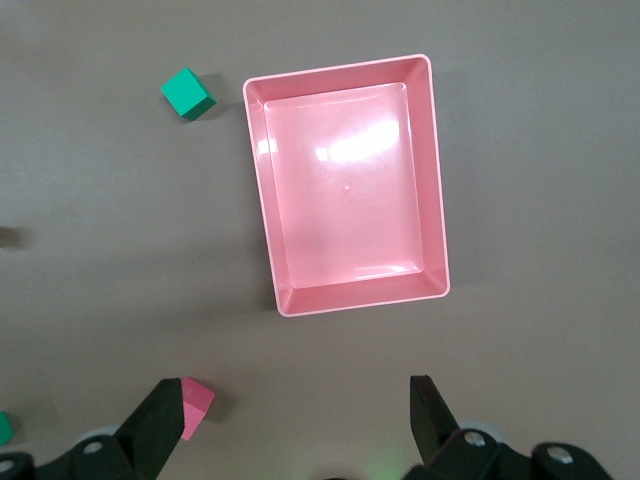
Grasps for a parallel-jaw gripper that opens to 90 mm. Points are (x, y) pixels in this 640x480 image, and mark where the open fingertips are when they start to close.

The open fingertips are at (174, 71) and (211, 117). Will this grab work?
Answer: Yes

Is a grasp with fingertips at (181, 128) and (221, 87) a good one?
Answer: Yes

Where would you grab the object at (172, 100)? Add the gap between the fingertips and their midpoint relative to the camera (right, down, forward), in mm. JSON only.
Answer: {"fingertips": [[173, 110], [210, 81]], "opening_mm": 71, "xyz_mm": [-192, -214, 566]}

